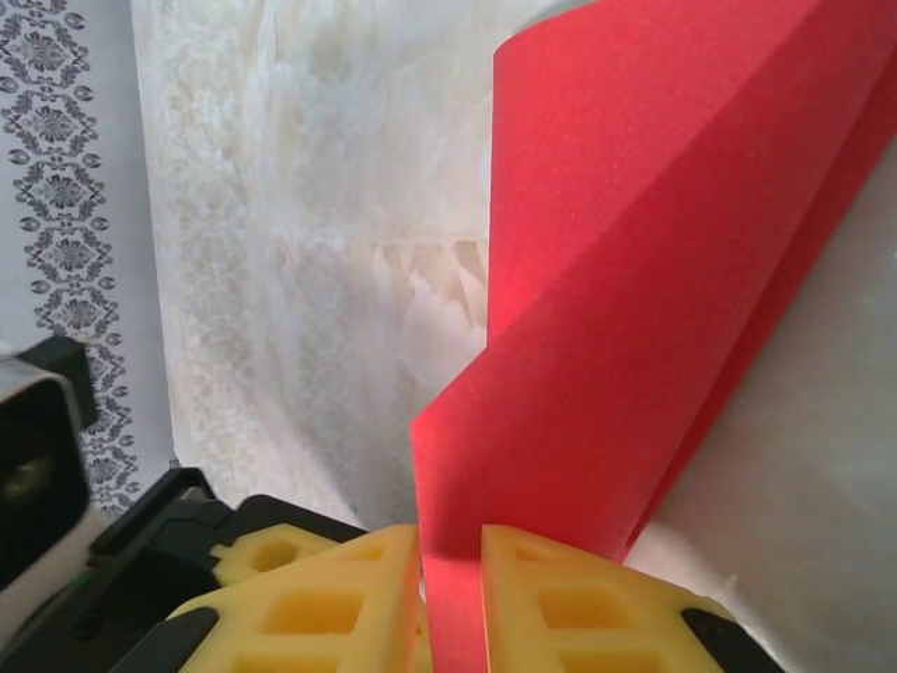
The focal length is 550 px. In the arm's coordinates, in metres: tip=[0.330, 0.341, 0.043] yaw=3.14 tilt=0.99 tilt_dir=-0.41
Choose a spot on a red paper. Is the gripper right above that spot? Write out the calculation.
Red paper: pixel (659, 281)
Spot straight below the gripper: (581, 505)
Offset right in the picture ≈ 0.023 m
Offset up in the picture ≈ 0.046 m
Picture right, in the arm's axes = (cos(yaw), sin(yaw)) = (cos(3.14), sin(3.14)) = (-1.000, 0.002)
Picture up, in the arm's axes = (-sin(yaw), cos(yaw)) = (-0.002, -1.000)
Move = offset right × picture right + offset up × picture up = 0.023 × (-1.000, 0.002) + 0.046 × (-0.002, -1.000) = (-0.023, -0.046) m
New position = tip + move = (0.330, 0.341) + (-0.023, -0.046) = (0.307, 0.295) m
Length of the move = √((-0.023)² + (-0.046)²) = 0.051 m
Lined up (within 0.02 m)? 0.051 ≥ 0.02, so no
